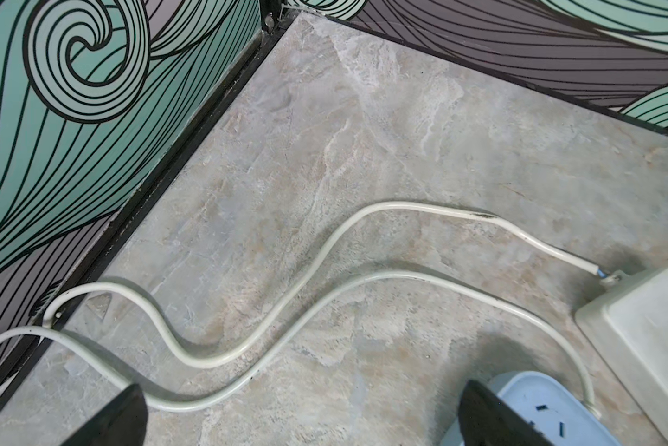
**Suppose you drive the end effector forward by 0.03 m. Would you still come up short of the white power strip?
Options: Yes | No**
Yes

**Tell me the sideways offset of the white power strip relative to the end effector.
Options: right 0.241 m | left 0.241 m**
right 0.241 m

